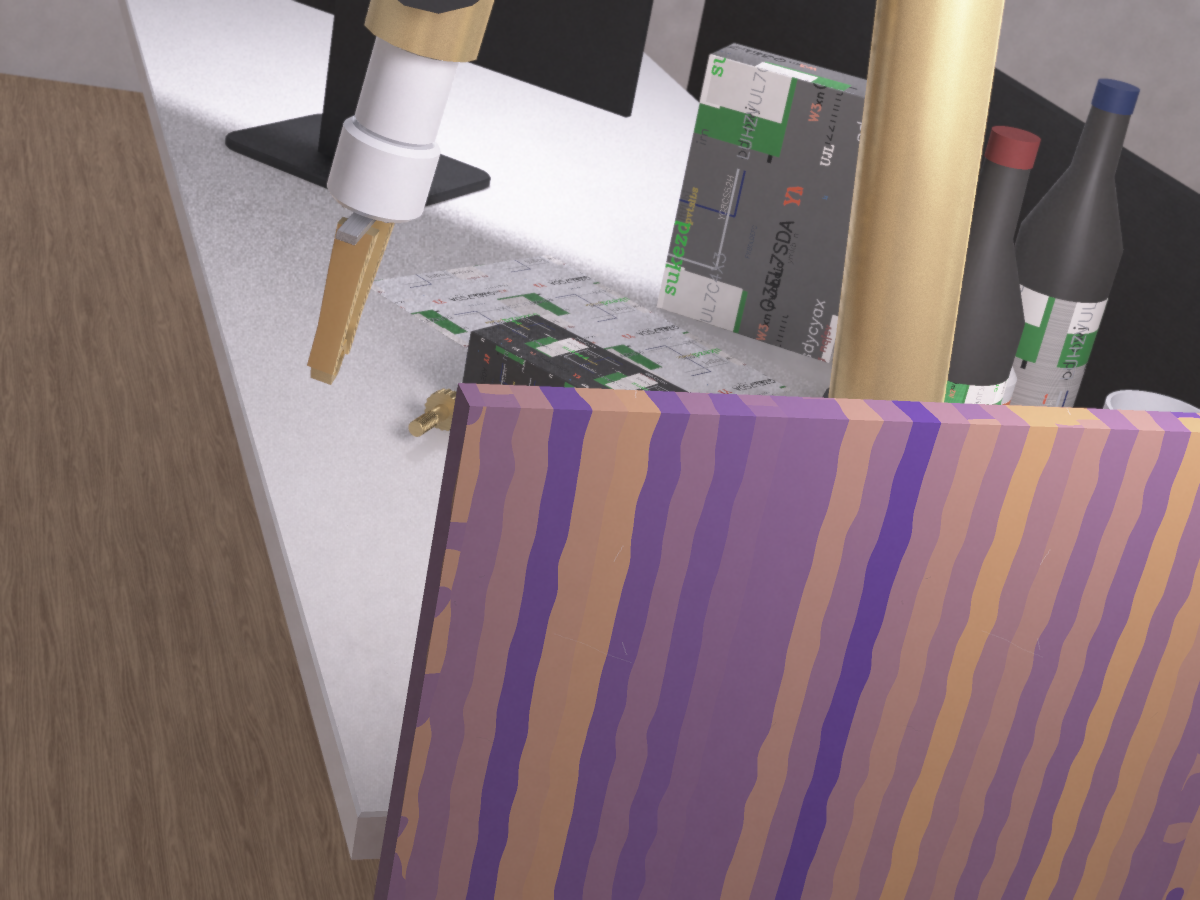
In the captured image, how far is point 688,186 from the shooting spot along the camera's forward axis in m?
1.539

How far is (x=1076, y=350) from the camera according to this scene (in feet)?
4.433

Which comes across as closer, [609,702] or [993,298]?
[609,702]

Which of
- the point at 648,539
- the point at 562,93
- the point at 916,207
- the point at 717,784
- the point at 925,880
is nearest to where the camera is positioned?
the point at 648,539

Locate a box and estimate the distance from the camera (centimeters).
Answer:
(767, 201), 151.7 centimeters

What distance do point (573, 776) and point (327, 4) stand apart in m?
1.133

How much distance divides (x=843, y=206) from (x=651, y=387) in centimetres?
31.6

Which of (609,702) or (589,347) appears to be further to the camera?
(589,347)

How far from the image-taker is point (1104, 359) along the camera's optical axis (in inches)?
72.41

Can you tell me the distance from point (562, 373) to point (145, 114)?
3056 millimetres

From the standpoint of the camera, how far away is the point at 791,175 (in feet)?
4.926

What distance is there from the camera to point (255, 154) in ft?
5.706

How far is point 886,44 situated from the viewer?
0.969 meters

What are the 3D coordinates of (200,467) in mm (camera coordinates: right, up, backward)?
(-580, -25, -2671)

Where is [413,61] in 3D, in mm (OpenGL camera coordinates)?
(-103, 215, -1020)

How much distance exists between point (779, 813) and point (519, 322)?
573 millimetres

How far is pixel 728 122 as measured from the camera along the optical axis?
1.507m

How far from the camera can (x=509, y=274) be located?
159.5cm
